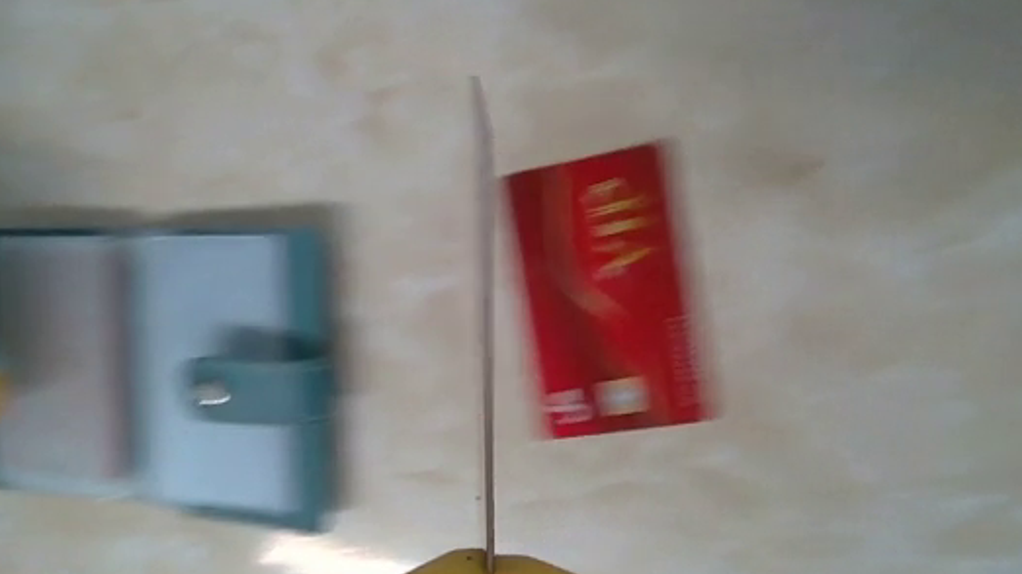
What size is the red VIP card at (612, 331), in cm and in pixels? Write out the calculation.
Actual size: about 8.5 cm
Edges: (582, 161), (630, 429)
Apparent size = sqrt((630 - 582)^2 + (429 - 161)^2) = 272 px
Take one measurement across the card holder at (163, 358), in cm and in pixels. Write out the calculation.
Actual size: about 9.7 cm
Edges: (154, 233), (154, 500)
Apparent size = 500 - 233 = 267 px
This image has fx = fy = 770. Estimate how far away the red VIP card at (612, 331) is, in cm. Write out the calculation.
Distance = focal length * actual size / apparent size = 770 * 8.5 / 272 = 24.1 cm
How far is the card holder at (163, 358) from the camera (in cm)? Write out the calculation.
Distance = focal length * actual size / apparent size = 770 * 9.7 / 267 = 28.0 cm
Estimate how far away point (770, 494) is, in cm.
22.9
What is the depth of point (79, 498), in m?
0.30
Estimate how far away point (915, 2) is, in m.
0.21
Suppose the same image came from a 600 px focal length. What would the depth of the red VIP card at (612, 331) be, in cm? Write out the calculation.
Distance = focal length * actual size / apparent size = 600 * 8.5 / 272 = 18.8 cm
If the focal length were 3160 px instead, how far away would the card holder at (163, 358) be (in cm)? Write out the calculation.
Distance = focal length * actual size / apparent size = 3160 * 9.7 / 267 = 114.8 cm
